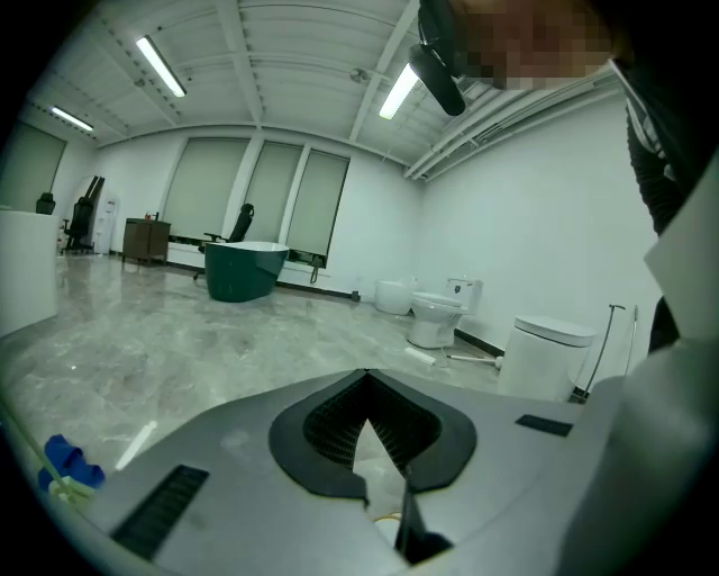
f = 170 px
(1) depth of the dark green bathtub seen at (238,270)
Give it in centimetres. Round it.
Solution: 138 cm
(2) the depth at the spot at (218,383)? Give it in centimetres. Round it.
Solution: 50 cm
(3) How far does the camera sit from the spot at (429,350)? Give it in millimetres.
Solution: 1345 mm
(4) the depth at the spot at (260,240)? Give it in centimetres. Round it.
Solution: 264 cm
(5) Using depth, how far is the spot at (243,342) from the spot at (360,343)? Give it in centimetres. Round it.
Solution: 79 cm
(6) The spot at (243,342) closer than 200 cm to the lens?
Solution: Yep
